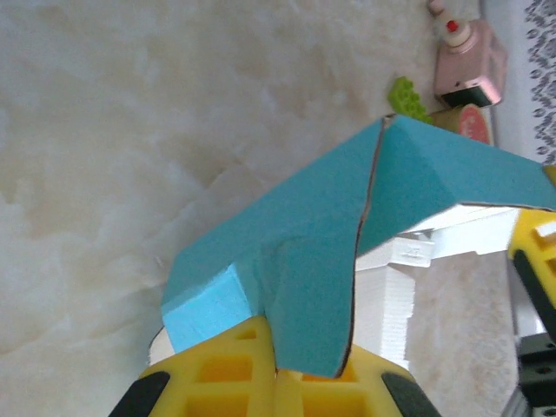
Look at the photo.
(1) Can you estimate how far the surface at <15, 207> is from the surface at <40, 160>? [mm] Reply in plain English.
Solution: The distance from the surface at <40, 160> to the surface at <15, 207> is 23 millimetres.
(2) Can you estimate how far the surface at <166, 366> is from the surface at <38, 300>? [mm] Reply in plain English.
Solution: The distance from the surface at <38, 300> to the surface at <166, 366> is 120 millimetres.
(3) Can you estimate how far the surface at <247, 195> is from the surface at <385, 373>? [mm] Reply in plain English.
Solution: The distance from the surface at <385, 373> to the surface at <247, 195> is 171 millimetres.
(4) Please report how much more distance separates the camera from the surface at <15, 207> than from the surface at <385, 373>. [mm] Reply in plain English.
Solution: Along the optical axis, the surface at <15, 207> lies beyond the surface at <385, 373> by 84 millimetres.
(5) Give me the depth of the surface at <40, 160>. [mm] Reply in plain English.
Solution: Along the camera's viewing axis, the surface at <40, 160> is 153 millimetres out.
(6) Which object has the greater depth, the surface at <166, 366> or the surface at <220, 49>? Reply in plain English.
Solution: Comparing the surface at <220, 49> and the surface at <166, 366>, the more distant object is the surface at <220, 49>.
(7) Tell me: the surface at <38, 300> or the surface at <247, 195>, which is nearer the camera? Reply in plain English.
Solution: Checking the surface at <38, 300> against the surface at <247, 195>, the one with less depth is the surface at <38, 300>.
